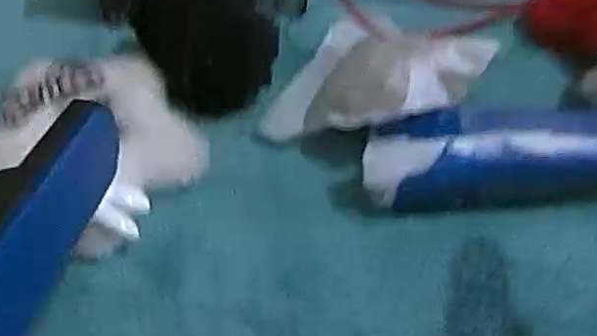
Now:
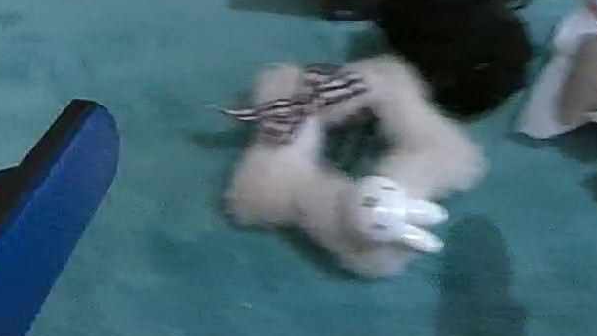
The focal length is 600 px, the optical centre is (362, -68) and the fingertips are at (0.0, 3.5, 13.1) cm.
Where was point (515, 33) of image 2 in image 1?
[256, 34]
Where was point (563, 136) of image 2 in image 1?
[305, 138]
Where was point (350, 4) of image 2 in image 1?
[119, 9]
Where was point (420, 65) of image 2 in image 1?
[159, 63]
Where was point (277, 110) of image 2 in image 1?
[20, 98]
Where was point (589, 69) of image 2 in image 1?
[341, 71]
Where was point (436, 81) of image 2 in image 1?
[172, 78]
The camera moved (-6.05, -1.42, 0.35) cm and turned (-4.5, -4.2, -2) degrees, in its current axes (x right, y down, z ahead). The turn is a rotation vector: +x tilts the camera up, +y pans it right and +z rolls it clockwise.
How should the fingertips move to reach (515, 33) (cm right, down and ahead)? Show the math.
Same point in image 1: (256, 34)
Lens distortion: small
Without the rotation = (256, 34) rotated by (4.5, 4.2, 2) degrees = (299, -18)
Shift in x = 299 - 515 = -216 px
Pixels from centre = 299 - 362 = -63 px
Depth = (focal length * move right - pixels from centre * move ahead) / shift = (600 * (-6.05) - (-63) * 0.35) / (-216) = (-3630 - (-22.05)) / (-216) = -3607.95 / (-216) = 16.7 cm
Right of the camera: about 4.4 cm
Down from the camera: about 2.9 cm
Offset = (right, down, depth) - fingertips = (4.4, 2.9, 16.7) - (0.0, 3.5, 13.1) = (4.4, -0.6, 3.6) cm
Is that point where the fingertips would close? no
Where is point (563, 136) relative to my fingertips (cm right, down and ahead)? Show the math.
Same point in image 1: (305, 138)
Lens distortion: too large to triangulate
Depth: about 15.7 cm
Right of the camera: about 5.7 cm
Down from the camera: about 5.8 cm
Offset = (right, down, depth) - fingertips = (5.7, 5.8, 15.7) - (0.0, 3.5, 13.1) = (5.7, 2.3, 2.6) cm
Is that point where the fingertips would close? no
